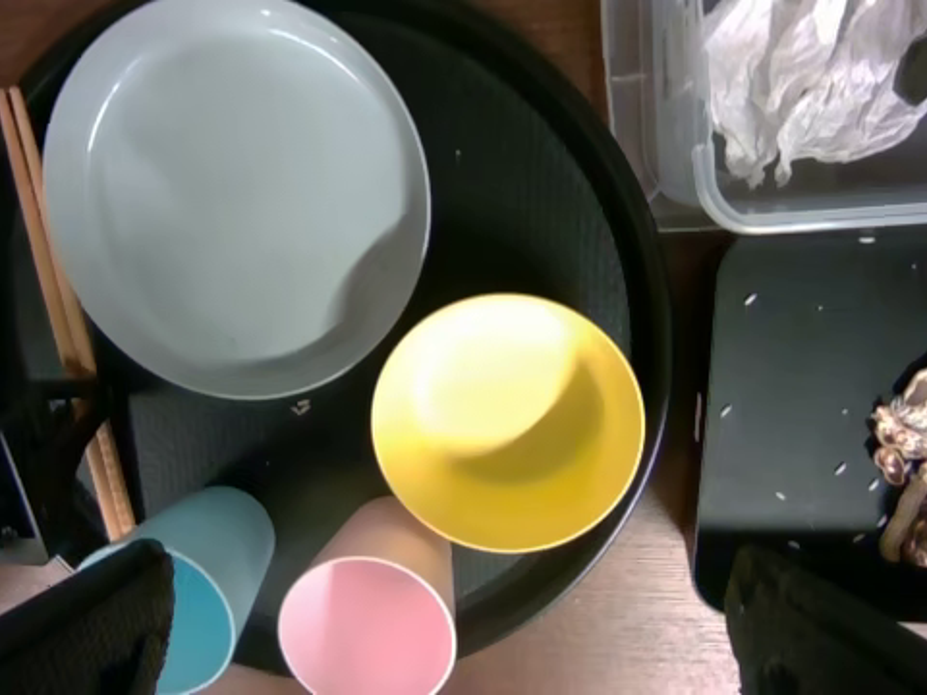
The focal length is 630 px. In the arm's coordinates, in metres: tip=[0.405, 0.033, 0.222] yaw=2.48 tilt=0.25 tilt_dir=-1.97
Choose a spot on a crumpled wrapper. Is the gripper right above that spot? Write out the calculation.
Crumpled wrapper: pixel (815, 82)
Going straight down, the gripper lands at: (478, 333)
Error right in the image ≈ 0.136 m
Error up in the image ≈ 0.111 m
Image right, in the arm's axes = (cos(yaw), sin(yaw)) = (cos(2.48), sin(2.48)) = (-0.789, 0.614)
Image up, in the arm's axes = (-sin(yaw), cos(yaw)) = (-0.614, -0.789)
Move = error right × image right + error up × image up = 0.136 × (-0.789, 0.614) + 0.111 × (-0.614, -0.789) = (-0.175, -0.004) m
Goal = tip + move = (0.405, 0.033) + (-0.175, -0.004) = (0.230, 0.029) m
Distance to move = √((-0.175)² + (-0.004)²) = 0.175 m
Lined up (within 0.02 m)? 0.175 ≥ 0.02, so no
